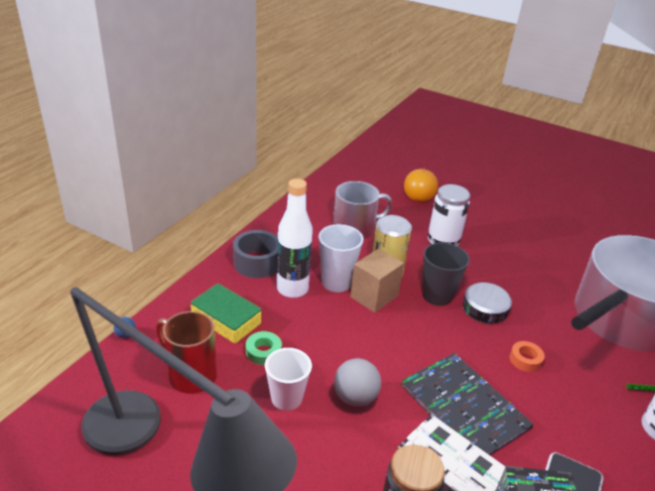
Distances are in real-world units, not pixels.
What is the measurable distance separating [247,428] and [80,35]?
5.718 feet

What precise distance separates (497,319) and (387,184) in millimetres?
510

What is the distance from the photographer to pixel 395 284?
46.50 inches

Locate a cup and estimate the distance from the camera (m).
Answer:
(338, 260), 1.155 m

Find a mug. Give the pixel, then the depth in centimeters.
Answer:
[194,354], 94.1 centimeters

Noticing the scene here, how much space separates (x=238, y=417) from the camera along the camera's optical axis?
61.6 centimetres

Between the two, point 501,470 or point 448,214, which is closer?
point 501,470

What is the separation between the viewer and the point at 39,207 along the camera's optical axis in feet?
8.677

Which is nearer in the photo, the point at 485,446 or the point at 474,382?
the point at 485,446

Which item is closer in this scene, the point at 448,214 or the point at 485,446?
the point at 485,446

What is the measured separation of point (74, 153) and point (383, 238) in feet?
5.110

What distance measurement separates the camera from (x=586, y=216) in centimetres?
148.9

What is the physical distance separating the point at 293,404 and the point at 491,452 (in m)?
0.306

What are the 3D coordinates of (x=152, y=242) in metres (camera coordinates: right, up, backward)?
(-0.695, 0.011, -2.505)

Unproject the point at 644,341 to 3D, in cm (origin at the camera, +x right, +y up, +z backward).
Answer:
(56.0, -17.1, -112.4)

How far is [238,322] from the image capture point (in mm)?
1076

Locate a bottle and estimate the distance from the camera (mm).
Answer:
[295, 243], 1117 mm

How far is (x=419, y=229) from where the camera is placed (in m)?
1.401

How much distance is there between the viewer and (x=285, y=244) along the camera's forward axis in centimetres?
112.4

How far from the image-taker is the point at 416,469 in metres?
0.747
